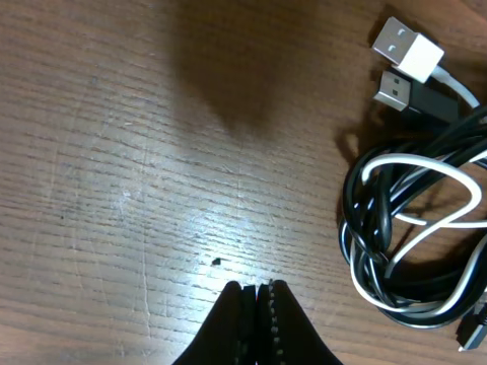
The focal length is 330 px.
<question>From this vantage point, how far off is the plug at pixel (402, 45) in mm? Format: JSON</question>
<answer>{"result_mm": 118}</answer>
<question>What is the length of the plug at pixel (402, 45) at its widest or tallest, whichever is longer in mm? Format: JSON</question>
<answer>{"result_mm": 24}</answer>
